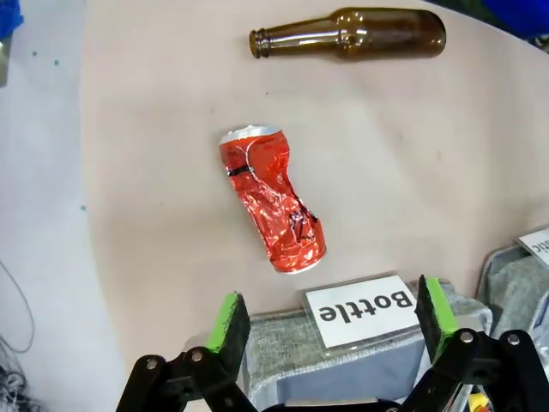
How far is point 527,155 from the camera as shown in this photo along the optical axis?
14.15 inches

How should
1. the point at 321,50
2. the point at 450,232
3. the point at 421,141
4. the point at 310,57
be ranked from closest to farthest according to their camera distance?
the point at 321,50 → the point at 310,57 → the point at 421,141 → the point at 450,232

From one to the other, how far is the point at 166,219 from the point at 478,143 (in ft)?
1.233

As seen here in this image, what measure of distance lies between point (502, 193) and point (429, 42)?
245 millimetres

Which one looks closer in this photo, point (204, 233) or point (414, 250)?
point (204, 233)

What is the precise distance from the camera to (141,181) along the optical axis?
10.43 inches

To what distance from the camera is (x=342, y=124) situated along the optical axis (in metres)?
0.292

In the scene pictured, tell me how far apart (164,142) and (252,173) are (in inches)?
3.49

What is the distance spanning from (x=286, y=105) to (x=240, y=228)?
12.3cm

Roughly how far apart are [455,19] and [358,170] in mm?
251

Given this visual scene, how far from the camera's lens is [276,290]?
1.022ft

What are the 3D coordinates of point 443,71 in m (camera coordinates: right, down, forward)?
(0.199, -0.164, 0.305)

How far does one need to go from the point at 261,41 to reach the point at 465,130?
26.6 cm

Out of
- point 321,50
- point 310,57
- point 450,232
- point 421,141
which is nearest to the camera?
point 321,50

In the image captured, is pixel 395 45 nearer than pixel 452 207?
Yes

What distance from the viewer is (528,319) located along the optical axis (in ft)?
0.892

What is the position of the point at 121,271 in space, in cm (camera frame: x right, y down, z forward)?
(-15.0, 6.0, 27.6)

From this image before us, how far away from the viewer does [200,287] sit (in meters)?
0.295

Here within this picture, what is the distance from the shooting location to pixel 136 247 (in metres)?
0.275

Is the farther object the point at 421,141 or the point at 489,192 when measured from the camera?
the point at 489,192

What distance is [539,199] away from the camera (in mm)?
382

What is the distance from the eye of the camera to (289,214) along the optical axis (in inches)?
10.08

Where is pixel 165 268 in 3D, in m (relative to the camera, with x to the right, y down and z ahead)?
(-0.105, 0.055, 0.284)
